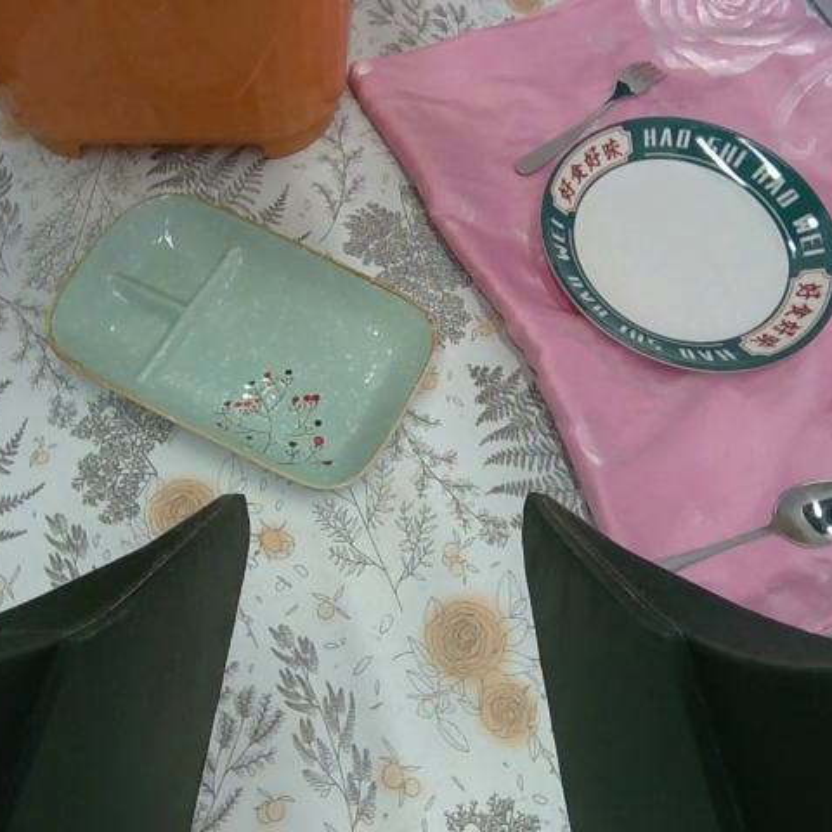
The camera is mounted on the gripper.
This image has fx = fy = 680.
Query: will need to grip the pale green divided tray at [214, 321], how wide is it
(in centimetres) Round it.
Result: 13 centimetres
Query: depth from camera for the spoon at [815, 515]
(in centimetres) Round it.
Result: 38 centimetres
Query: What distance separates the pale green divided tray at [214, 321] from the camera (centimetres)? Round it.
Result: 42 centimetres
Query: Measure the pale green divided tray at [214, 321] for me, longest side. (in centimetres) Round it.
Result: 22 centimetres
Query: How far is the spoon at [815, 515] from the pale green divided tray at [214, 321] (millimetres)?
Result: 370 millimetres
